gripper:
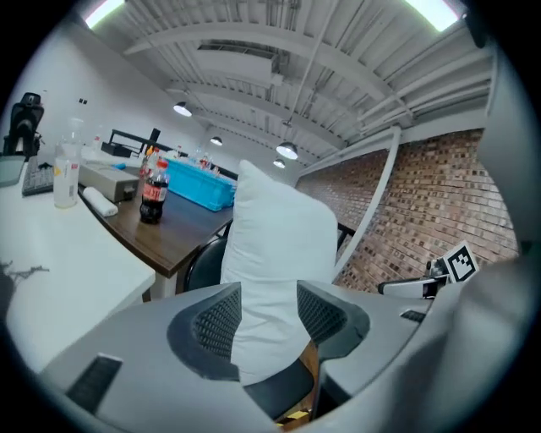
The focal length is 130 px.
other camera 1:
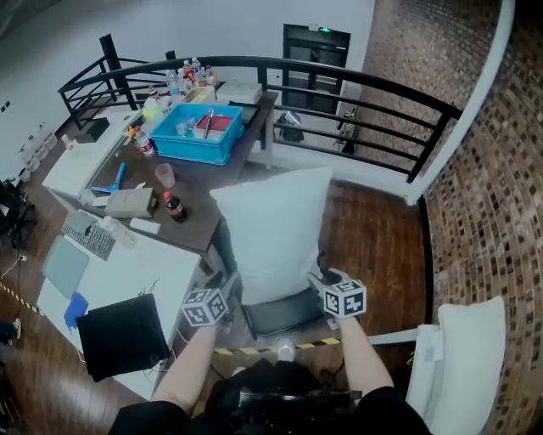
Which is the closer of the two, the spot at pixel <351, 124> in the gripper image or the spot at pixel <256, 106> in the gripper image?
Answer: Looking at the spot at pixel <351, 124> in the gripper image and the spot at pixel <256, 106> in the gripper image, what sits nearer the lens is the spot at pixel <351, 124> in the gripper image.
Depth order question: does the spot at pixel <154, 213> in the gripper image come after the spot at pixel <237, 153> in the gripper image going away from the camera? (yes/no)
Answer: No.
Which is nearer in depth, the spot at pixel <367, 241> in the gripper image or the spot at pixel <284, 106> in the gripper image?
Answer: Of the two, the spot at pixel <367, 241> in the gripper image and the spot at pixel <284, 106> in the gripper image, the one nearest the camera is the spot at pixel <367, 241> in the gripper image.
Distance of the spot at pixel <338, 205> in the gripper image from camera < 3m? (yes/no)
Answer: Yes.
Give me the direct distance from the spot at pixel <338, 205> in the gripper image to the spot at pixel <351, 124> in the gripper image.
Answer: In the real scene, the spot at pixel <338, 205> in the gripper image and the spot at pixel <351, 124> in the gripper image are separated by 1.76m, point to point.
